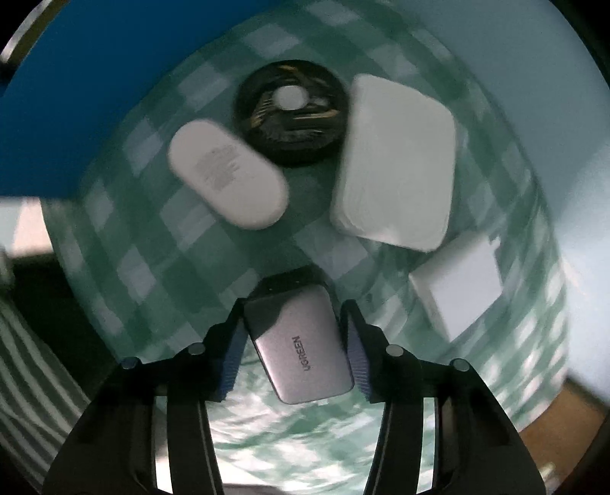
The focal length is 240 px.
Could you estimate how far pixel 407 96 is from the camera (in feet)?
0.330

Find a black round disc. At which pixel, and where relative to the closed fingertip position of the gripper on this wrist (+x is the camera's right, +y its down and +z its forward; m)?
(294, 110), offset (-0.003, -0.104, -0.026)

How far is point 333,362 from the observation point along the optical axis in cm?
10.0

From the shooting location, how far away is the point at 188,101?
0.128m

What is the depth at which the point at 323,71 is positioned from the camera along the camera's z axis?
0.102 meters

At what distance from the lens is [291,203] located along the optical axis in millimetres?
136

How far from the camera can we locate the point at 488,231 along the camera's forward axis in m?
0.135

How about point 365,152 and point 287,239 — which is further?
point 287,239

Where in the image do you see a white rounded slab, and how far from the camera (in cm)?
(397,164), 10.5 cm

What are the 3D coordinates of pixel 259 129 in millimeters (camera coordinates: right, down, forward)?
(-20, -60, 108)

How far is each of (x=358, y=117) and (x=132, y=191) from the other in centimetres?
15.2

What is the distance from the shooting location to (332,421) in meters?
0.150

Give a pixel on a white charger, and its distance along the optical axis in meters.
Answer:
[457,286], 0.113 meters

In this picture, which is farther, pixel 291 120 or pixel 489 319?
pixel 489 319

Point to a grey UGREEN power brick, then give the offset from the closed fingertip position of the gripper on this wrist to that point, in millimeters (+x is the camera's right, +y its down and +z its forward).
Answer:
(301, 347), offset (1, 8, -29)

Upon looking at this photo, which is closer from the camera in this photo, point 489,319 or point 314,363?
point 314,363

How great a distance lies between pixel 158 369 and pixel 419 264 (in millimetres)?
151

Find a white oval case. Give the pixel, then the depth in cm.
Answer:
(227, 179), 10.7 cm

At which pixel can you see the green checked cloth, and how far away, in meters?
[153,248], 0.139 meters

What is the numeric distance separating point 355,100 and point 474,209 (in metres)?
0.113

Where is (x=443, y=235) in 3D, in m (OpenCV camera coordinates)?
(0.079, -0.006, 0.111)

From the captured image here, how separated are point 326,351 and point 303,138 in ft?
0.334

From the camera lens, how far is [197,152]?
4.12 inches
